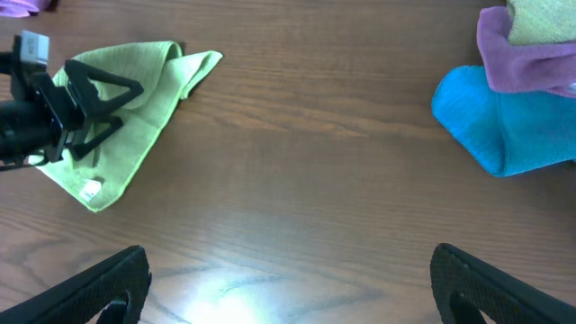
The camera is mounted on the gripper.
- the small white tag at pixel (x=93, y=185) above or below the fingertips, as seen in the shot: above
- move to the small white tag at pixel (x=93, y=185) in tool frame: 27.7 cm left; 13.3 cm down; 28.8 cm forward
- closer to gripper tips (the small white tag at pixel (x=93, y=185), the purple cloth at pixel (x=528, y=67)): purple cloth
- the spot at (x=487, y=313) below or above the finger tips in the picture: below
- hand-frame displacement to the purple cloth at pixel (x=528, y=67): 25.6 cm right; 3.4 cm up; 25.0 cm forward
